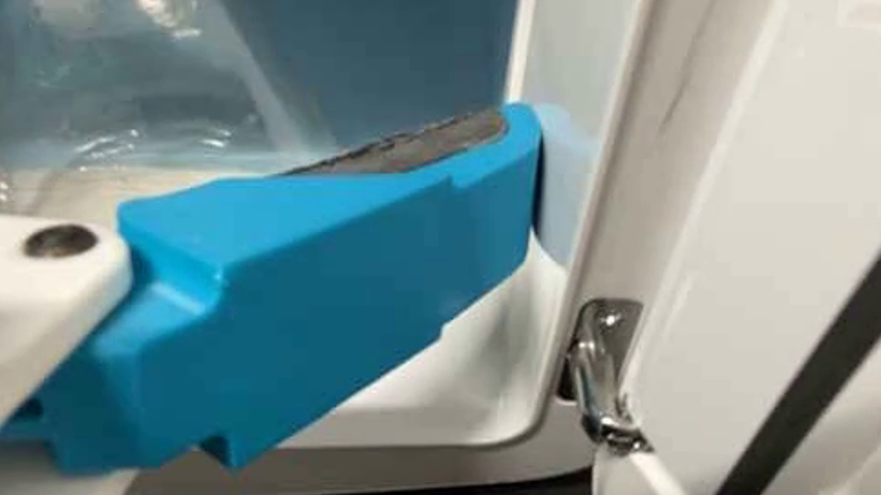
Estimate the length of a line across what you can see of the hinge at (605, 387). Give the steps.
True size ≈ 2.8 cm
Endpoints: (600, 300), (610, 450)
Apparent size = √((610 − 600)² + (450 − 300)²) = 150 px
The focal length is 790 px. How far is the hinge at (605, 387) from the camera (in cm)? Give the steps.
Distance from the camera = focal length × true size ÷ apparent size = 790 × 2.8 ÷ 150 = 14.7 cm
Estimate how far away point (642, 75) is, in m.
0.110
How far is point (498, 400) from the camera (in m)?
0.182
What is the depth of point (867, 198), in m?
0.088
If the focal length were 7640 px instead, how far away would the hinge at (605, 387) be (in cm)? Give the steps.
Distance from the camera = focal length × true size ÷ apparent size = 7640 × 2.8 ÷ 150 = 142.6 cm
